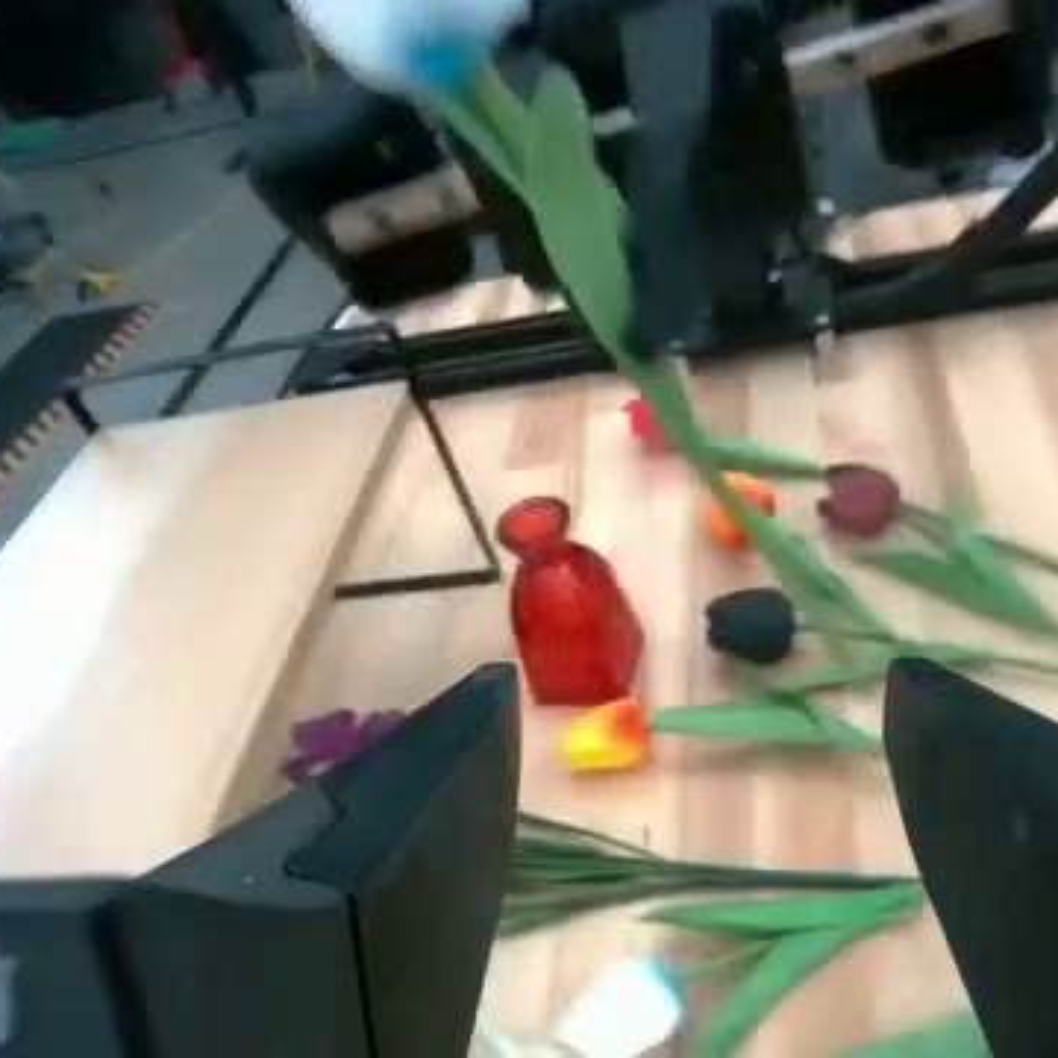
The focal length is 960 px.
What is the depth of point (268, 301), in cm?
302.2
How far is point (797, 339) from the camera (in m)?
0.704
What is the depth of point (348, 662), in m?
0.567
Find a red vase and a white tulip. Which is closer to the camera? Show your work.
Red vase: pixel (574, 618), depth ≈ 46.3 cm
White tulip: pixel (418, 48), depth ≈ 13.9 cm
Comparison: 13.9 < 46.3
Closer to the camera: white tulip
